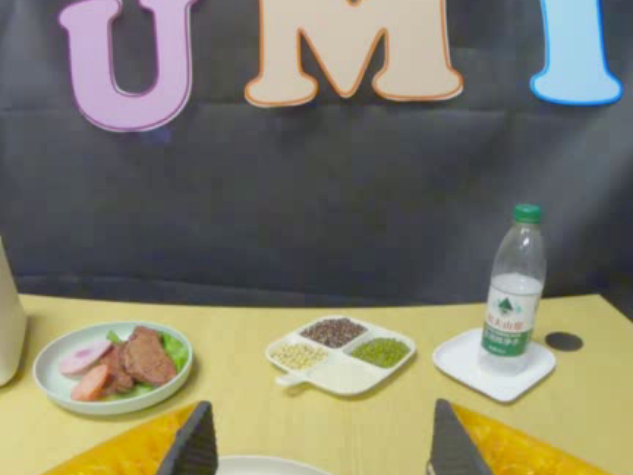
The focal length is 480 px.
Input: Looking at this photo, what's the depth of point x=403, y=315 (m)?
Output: 0.741 m
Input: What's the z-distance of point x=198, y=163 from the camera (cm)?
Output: 80.3 cm
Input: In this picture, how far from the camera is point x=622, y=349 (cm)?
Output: 57.6 cm
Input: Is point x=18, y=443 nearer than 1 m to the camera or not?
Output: yes
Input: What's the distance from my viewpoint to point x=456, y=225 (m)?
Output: 0.795 m
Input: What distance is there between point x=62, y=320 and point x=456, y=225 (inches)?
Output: 27.1 in
